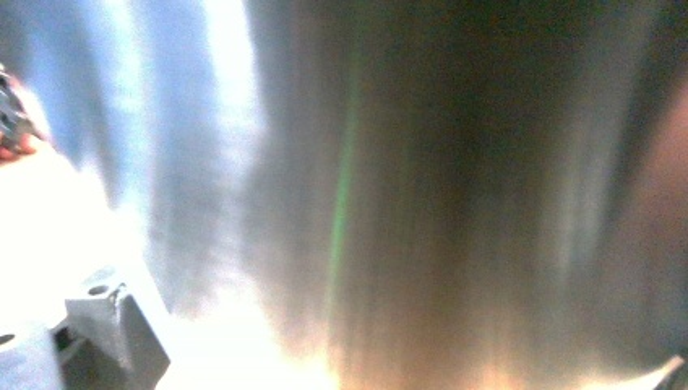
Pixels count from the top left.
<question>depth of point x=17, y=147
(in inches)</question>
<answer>around 12.7 inches</answer>
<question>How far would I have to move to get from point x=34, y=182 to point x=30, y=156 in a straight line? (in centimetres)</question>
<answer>around 5.4 centimetres</answer>
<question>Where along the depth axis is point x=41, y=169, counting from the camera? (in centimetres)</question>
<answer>around 32.1 centimetres</answer>
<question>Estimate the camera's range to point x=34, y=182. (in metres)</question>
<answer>around 0.304 metres</answer>
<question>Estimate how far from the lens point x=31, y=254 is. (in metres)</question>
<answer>around 0.236 metres</answer>
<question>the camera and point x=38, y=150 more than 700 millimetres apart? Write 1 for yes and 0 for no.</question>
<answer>0</answer>
